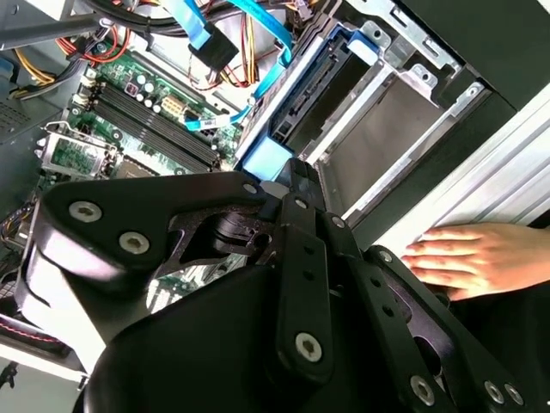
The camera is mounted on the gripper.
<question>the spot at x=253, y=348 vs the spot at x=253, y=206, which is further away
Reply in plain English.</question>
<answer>Between the spot at x=253, y=348 and the spot at x=253, y=206, the object deeper in the scene is the spot at x=253, y=206.</answer>
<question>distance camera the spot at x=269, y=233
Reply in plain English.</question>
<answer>The z-distance from the camera to the spot at x=269, y=233 is 4.6 inches.</answer>
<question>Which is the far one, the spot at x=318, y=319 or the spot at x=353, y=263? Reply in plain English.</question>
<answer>Of the spot at x=318, y=319 and the spot at x=353, y=263, the more distant from the viewpoint is the spot at x=353, y=263.</answer>
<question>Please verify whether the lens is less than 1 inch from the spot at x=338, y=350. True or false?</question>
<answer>false</answer>
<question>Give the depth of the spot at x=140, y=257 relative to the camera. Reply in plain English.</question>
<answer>The spot at x=140, y=257 sits 2.7 inches from the camera.</answer>
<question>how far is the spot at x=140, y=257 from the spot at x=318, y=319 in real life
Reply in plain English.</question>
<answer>distance from the spot at x=318, y=319 to the spot at x=140, y=257 is roughly 1.6 inches</answer>
